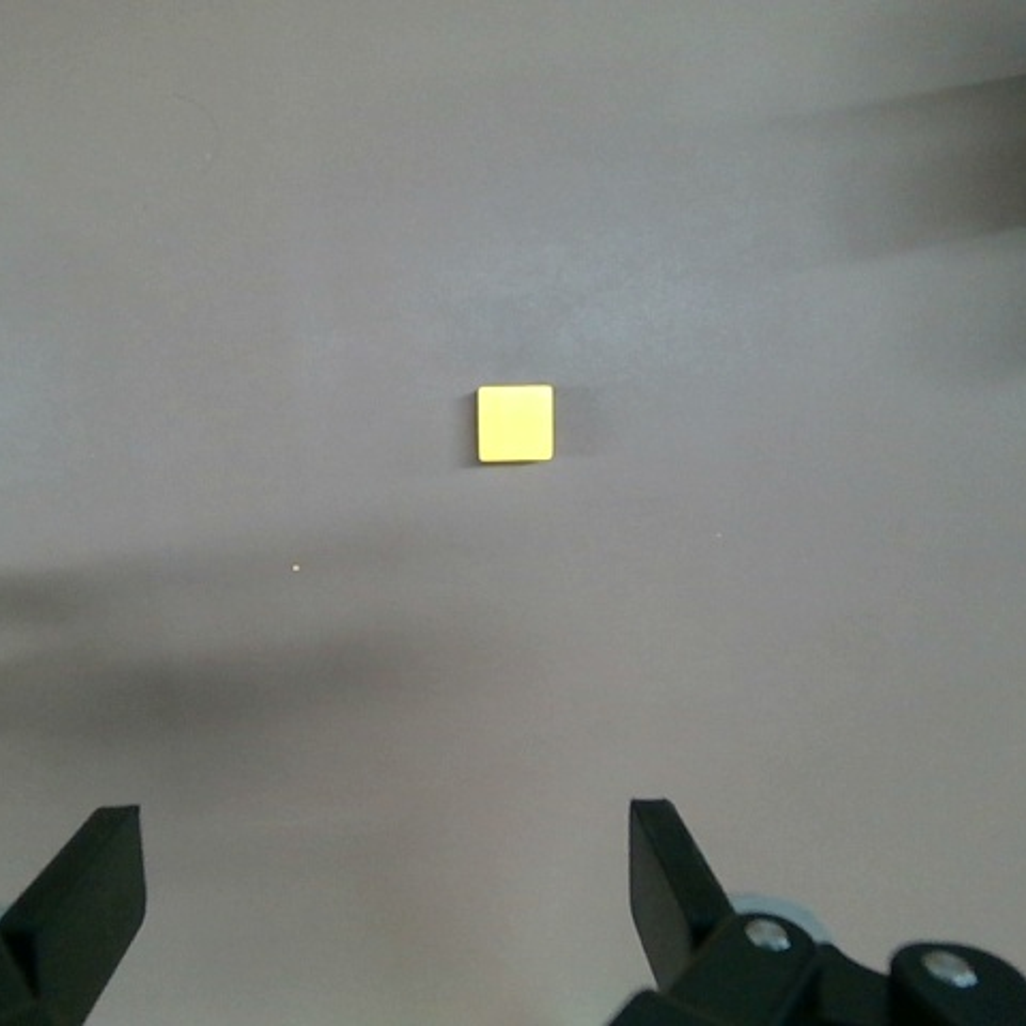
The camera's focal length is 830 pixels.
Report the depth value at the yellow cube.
0.557 metres

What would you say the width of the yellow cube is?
0.049 metres

